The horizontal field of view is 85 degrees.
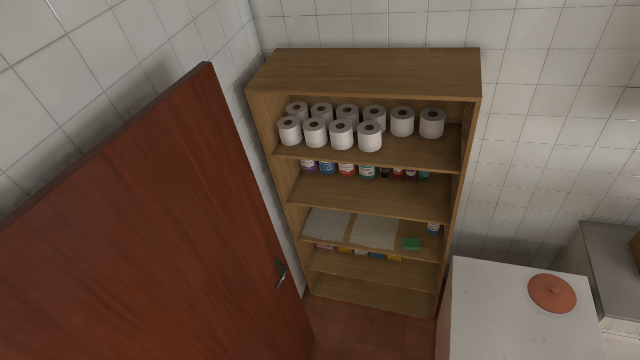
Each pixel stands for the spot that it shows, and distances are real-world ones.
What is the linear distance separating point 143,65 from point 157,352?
2.771 feet

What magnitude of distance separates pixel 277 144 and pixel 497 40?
3.368 feet

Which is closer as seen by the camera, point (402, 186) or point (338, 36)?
point (338, 36)

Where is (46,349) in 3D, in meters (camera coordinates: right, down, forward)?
(-0.575, 0.357, 0.738)

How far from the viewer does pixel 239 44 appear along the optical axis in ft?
4.87

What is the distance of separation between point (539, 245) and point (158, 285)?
6.820ft

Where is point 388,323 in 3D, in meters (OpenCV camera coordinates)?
(0.481, 1.008, 2.462)

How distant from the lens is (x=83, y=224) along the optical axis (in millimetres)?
755

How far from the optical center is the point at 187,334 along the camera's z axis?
1.15 meters

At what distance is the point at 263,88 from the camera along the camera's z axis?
1.39 m

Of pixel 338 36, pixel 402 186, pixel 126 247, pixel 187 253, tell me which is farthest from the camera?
pixel 402 186

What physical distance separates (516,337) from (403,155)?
36.27 inches

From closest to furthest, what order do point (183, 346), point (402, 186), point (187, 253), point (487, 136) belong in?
point (187, 253), point (183, 346), point (487, 136), point (402, 186)

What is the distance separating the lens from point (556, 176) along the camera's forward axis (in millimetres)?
1712

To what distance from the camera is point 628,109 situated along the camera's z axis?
54.91 inches

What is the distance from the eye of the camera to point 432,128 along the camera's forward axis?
5.065 feet

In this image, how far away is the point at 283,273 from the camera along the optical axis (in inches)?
64.00

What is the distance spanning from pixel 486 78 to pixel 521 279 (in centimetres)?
96.8

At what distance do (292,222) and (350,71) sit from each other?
3.221ft

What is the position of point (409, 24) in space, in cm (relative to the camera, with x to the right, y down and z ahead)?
(35.6, -61.9, 139.6)

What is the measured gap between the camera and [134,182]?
0.85 metres

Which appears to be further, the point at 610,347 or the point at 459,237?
the point at 459,237

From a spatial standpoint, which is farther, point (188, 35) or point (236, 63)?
point (236, 63)
